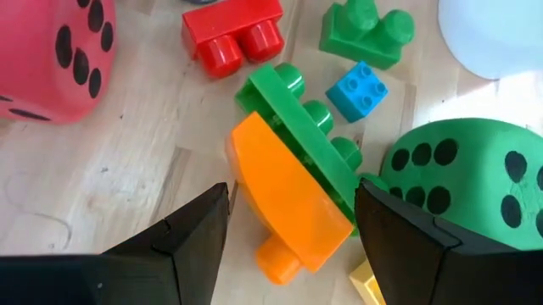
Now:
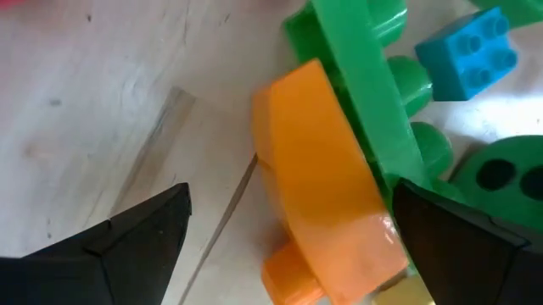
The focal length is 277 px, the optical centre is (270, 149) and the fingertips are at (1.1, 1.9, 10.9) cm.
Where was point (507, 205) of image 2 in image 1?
[409, 175]
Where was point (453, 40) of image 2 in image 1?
[341, 84]
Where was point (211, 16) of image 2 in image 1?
[192, 101]
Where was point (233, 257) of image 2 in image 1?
[237, 256]
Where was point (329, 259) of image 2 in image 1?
[298, 237]
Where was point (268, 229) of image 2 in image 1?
[257, 233]
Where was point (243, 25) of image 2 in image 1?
[213, 102]
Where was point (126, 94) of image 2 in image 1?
[147, 157]
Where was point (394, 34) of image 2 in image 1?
[301, 89]
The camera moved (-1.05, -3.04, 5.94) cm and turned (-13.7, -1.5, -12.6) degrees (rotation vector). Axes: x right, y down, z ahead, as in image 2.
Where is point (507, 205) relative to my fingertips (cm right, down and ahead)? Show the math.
Same point in image 1: (409, 175)
Lens distortion: small
Without the rotation = (409, 175) rotated by (13.7, 1.5, 12.6) degrees = (415, 140)
Disparity in x = 415 - 507 = -92 px
Pixels from centre = 415 - 270 = 145 px
Depth = (focal length · move right - pixels from centre · move ahead) / disparity = (277 · (-1.05) - 145 · 5.94) / (-92) = (-290.85 - 861.3) / (-92) = -1152.15 / (-92) = 12.5 cm
Right of the camera ≈ 10.9 cm
Down from the camera ≈ 2.6 cm
From the fingertips = (right, down, depth) - fingertips = (10.9, 2.6, 12.5) - (1.1, 1.9, 10.9) = (9.8, 0.7, 1.6) cm
Between the fingers? no
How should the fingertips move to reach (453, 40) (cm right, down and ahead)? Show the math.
Same point in image 1: (341, 84)
Lens distortion: small
Without the rotation = (341, 84) rotated by (13.7, 1.5, 12.6) degrees = (376, 29)
Disparity in x = 376 - 453 = -77 px
Pixels from centre = 376 - 270 = 106 px
Depth = (focal length · move right - pixels from centre · move ahead) / disparity = (277 · (-1.05) - 106 · 5.94) / (-77) = (-290.85 - 629.64) / (-77) = -920.49 / (-77) = 12.0 cm
Right of the camera ≈ 8.1 cm
Down from the camera ≈ -4.8 cm
From the fingertips = (right, down, depth) - fingertips = (8.1, -4.8, 12.0) - (1.1, 1.9, 10.9) = (7.0, -6.7, 1.1) cm
Between the fingers? no
